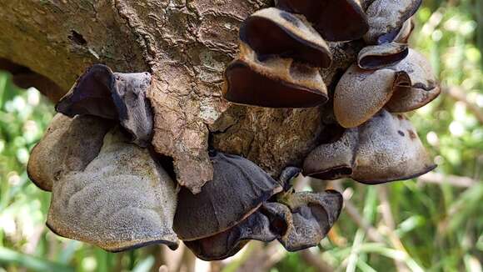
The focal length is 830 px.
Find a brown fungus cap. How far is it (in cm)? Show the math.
Position in the image: (115, 199)
Edge pixels: (50, 206), (175, 196)
Size in pixels = sqrt((175 - 50)^2 + (206 - 196)^2) = 125 px
Actual size ≈ 5.5 cm
Distance from the camera = focal length * actual size / size in pixels = 830 * 5.5 / 125 = 36.5 cm
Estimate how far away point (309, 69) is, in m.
0.362
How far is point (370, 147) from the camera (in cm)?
42.9
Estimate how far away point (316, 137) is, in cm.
44.5
